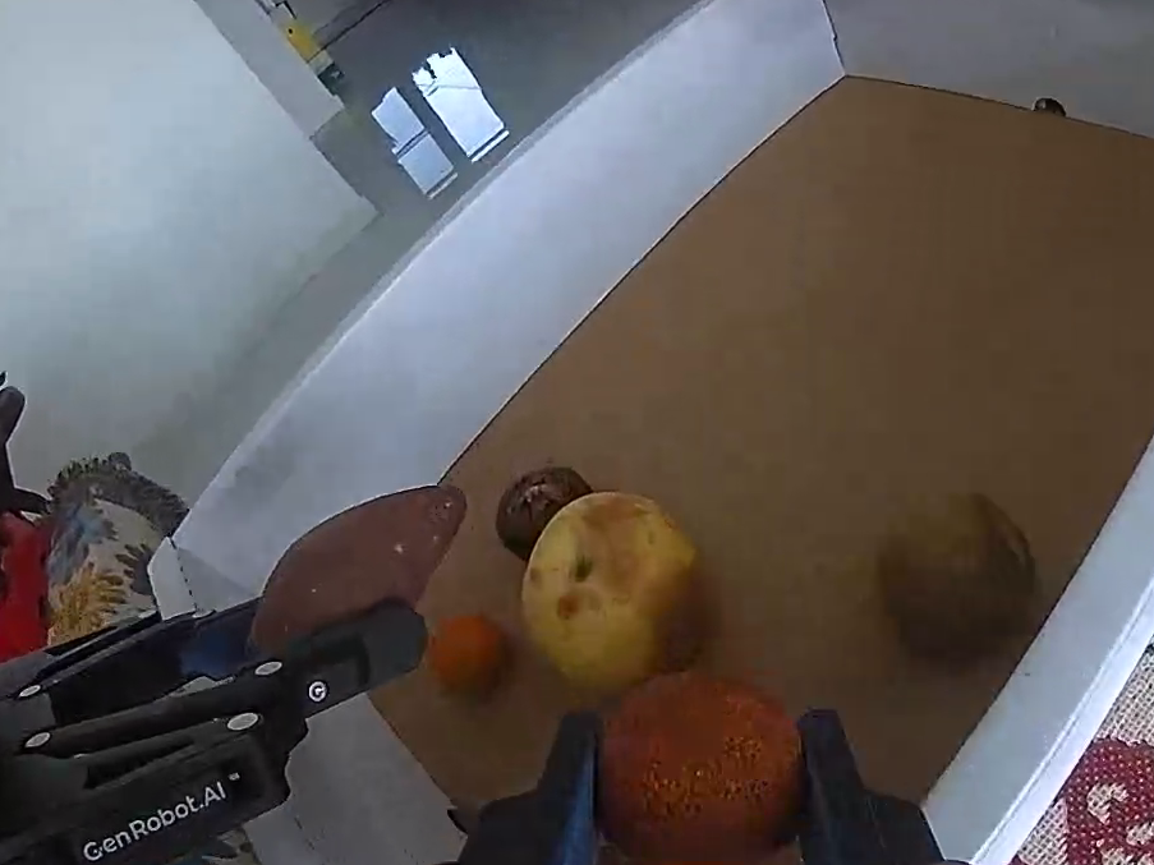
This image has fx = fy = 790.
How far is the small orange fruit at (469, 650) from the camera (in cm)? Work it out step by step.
Real span ≈ 3.3 cm
Opposite edges: (450, 692), (485, 616)
Span in the image = sqrt((485 - 450)^2 + (692 - 616)^2) = 84 px
Depth = focal length * real span / span in the image = 790 * 3.3 / 84 = 31.0 cm
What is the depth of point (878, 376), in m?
0.308
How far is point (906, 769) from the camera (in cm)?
23.0
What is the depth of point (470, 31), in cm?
258.8
